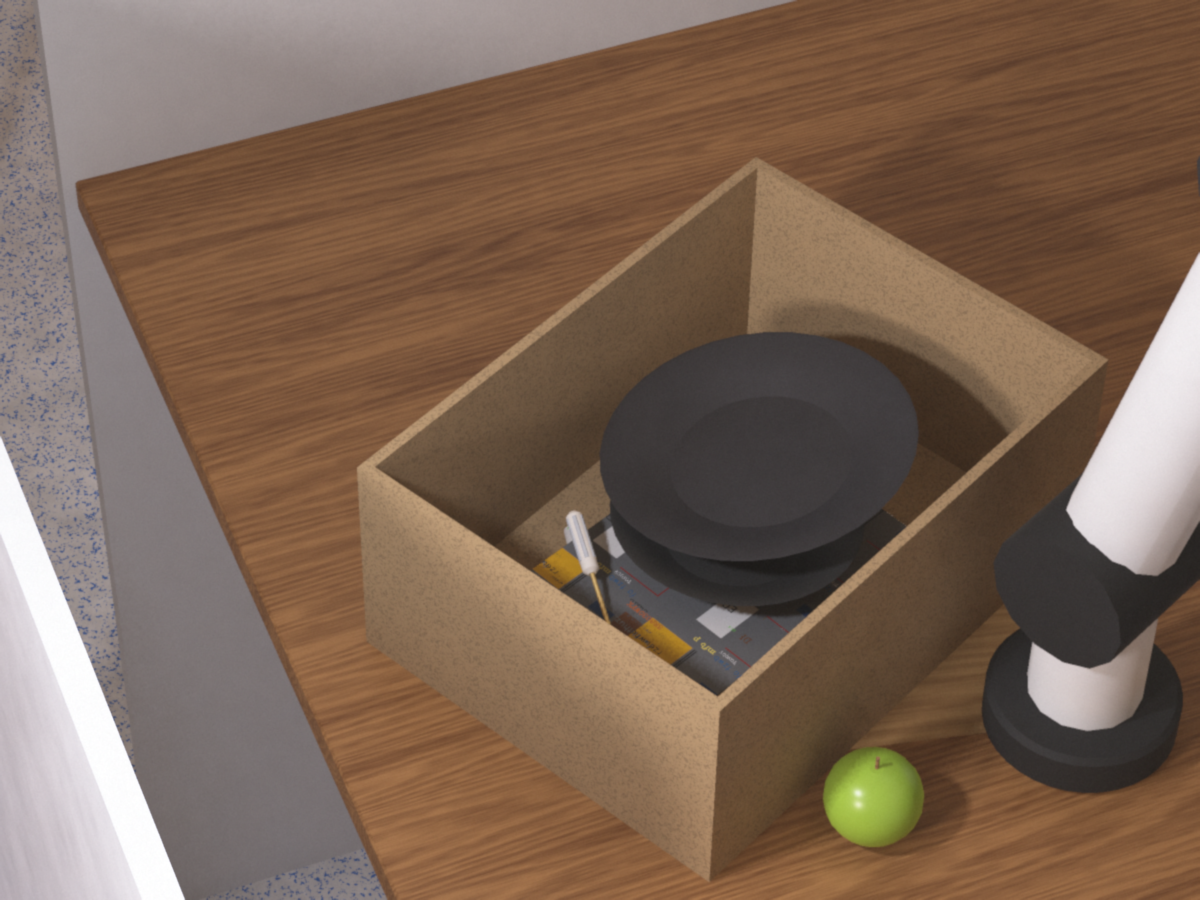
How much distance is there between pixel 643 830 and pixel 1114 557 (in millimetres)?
352

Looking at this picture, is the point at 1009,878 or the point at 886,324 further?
the point at 886,324

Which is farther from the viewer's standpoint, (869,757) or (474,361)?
(474,361)

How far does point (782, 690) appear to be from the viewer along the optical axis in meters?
2.12

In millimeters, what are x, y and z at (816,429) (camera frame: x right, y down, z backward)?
(145, -14, -2308)

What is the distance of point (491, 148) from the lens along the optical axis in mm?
2664

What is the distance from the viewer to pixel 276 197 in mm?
2622

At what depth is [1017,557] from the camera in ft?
7.01

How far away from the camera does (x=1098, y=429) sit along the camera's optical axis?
8.084ft

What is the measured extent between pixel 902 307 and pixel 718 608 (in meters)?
0.27

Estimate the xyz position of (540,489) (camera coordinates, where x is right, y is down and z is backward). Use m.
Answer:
(-0.041, 0.027, -2.385)

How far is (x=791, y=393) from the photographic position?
233.4 centimetres

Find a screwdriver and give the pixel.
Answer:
[585,553]

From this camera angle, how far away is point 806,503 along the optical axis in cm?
226.1

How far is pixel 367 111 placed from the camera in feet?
8.83

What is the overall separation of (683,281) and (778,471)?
0.597 ft

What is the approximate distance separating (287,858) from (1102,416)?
1.15m

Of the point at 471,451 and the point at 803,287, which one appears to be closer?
the point at 471,451
